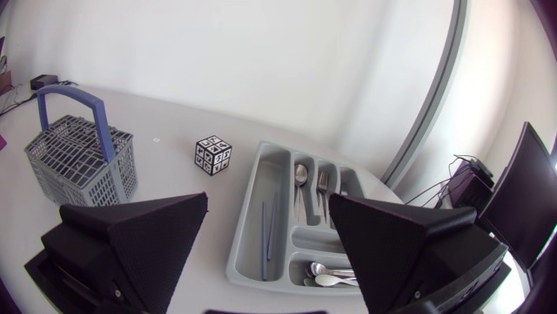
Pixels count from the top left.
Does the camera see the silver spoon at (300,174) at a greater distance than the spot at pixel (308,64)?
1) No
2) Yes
1
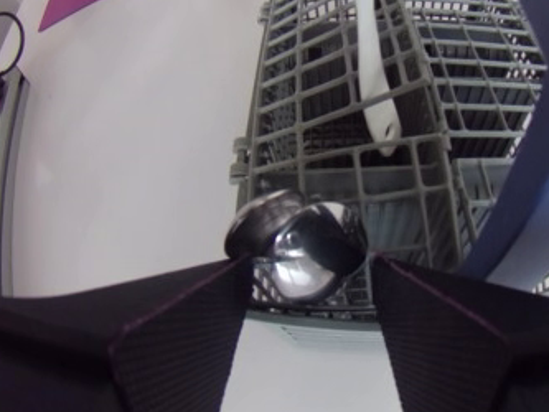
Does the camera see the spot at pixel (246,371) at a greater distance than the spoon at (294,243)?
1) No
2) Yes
2
